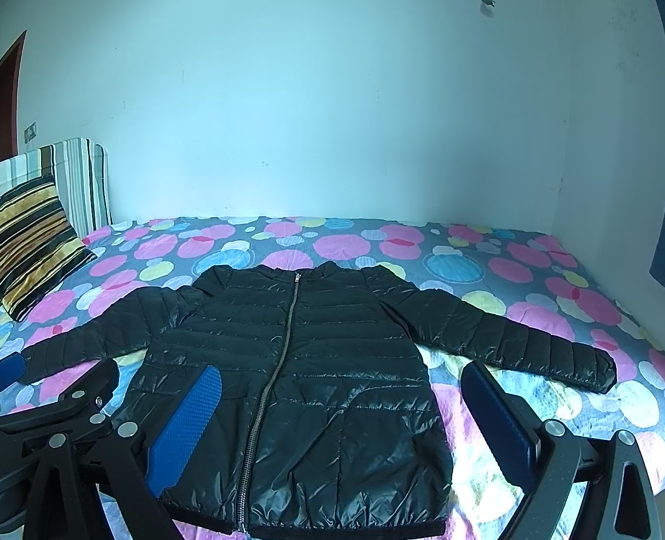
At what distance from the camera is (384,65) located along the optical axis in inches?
30.01

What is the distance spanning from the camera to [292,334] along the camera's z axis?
458mm

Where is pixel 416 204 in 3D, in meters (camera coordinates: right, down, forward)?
(0.280, -0.220, 0.956)

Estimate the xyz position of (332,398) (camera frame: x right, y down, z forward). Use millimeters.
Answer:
(0, 148, 323)

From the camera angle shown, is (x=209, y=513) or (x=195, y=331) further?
(x=195, y=331)

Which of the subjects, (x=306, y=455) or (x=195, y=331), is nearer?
(x=306, y=455)

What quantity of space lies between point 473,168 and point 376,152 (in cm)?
33.2

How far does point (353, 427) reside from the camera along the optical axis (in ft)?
0.939

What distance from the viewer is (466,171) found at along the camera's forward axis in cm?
88.6

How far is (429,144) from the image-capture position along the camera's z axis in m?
0.865

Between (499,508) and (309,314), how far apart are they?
406 mm

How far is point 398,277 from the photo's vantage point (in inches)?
23.71

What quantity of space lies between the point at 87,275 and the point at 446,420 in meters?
0.960

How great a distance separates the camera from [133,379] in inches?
12.62

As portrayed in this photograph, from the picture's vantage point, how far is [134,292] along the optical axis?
1.609ft

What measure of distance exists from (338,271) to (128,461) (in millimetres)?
572

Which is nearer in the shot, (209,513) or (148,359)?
(209,513)

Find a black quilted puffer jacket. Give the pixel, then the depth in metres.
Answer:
(299, 385), 0.336 metres
